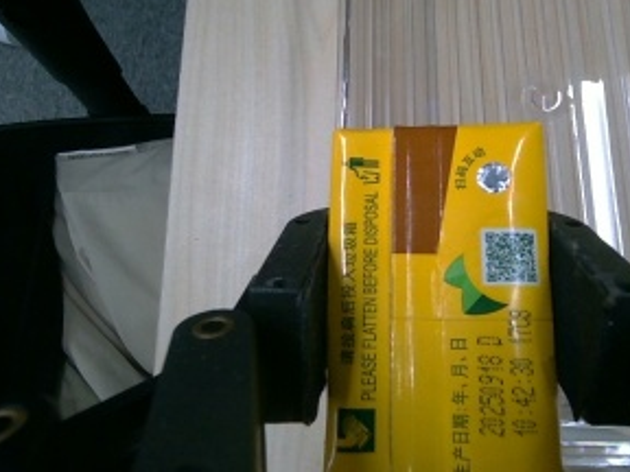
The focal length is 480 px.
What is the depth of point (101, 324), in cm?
29.5
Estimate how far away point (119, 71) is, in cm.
42.4
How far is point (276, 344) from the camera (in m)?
0.07
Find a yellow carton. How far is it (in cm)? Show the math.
Location: (440, 324)
Opposite edges: (331, 297), (550, 297)
Size in the image = 550 - 331 = 219 px
Real size ~ 3.3 cm
Distance from the camera = focal length * real size / size in the image = 480 * 3.3 / 219 = 7.2 cm
